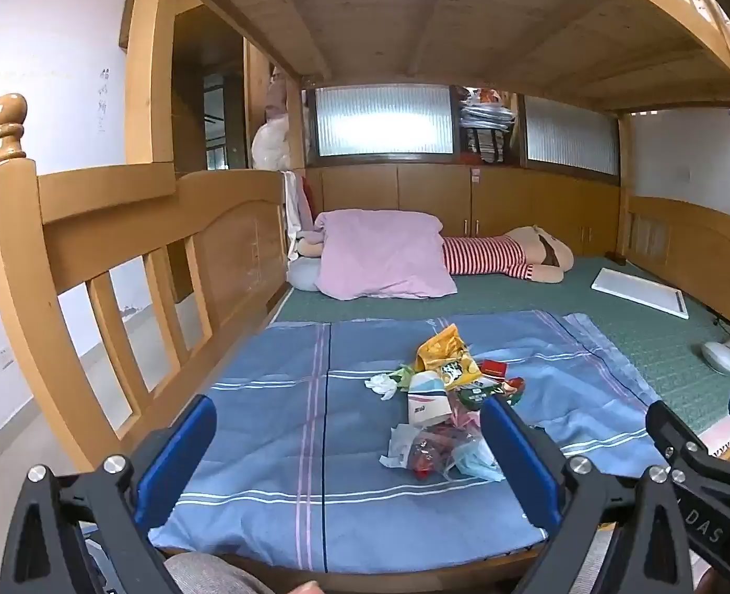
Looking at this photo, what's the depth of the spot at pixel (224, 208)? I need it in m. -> roughly 0.707 metres
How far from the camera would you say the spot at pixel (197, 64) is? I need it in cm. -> roughly 213.5 centimetres
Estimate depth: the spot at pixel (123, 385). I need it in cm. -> roughly 36.7 centimetres
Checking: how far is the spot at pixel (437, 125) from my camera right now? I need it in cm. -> roughly 149.4 centimetres
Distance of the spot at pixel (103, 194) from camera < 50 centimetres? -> yes
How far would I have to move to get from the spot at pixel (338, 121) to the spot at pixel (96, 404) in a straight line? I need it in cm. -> roughly 162.8 centimetres
